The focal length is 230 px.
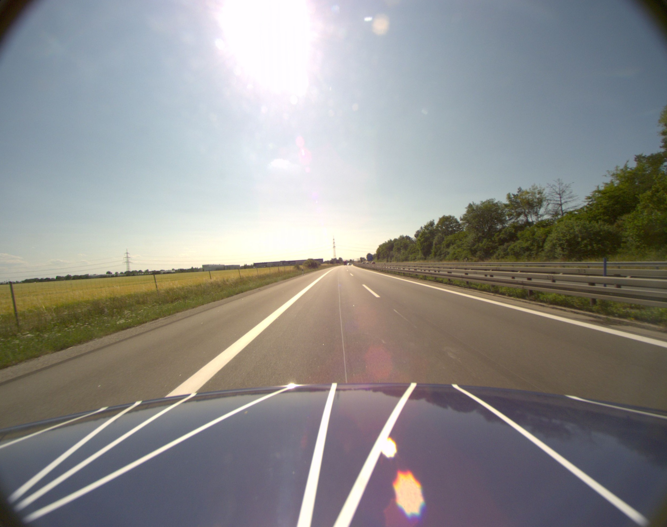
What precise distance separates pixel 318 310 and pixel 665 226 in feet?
94.9

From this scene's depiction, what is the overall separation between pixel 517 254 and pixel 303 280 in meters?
30.0

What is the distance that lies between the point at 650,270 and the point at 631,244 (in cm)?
434

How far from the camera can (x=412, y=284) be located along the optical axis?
16190mm

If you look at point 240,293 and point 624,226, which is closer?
point 240,293

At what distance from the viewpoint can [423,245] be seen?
2753 inches

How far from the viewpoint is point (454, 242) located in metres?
54.5

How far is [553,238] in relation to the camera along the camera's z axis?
86.6 feet

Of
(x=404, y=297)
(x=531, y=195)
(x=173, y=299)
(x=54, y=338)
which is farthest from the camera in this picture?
(x=531, y=195)

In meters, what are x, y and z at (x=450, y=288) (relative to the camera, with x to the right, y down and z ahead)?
(6.65, 1.26, 13.44)

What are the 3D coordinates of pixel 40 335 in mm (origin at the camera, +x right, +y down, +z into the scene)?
(-8258, 1955, 6564)

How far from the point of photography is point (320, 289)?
1504 cm

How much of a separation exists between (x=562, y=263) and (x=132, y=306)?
30.5 metres

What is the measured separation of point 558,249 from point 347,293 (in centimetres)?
2749

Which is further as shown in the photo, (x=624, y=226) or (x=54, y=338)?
(x=624, y=226)

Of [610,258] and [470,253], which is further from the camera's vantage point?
[470,253]

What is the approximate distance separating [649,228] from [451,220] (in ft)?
149

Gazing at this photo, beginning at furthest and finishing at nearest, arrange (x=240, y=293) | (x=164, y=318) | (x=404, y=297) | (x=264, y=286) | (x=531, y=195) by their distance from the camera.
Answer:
(x=531, y=195), (x=264, y=286), (x=240, y=293), (x=404, y=297), (x=164, y=318)

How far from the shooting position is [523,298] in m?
8.47

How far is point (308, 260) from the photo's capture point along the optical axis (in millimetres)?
69405

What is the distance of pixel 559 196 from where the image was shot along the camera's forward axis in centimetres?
3225

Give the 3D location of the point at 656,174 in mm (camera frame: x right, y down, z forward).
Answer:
(28167, -8002, 20531)

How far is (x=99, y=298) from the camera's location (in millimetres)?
15499
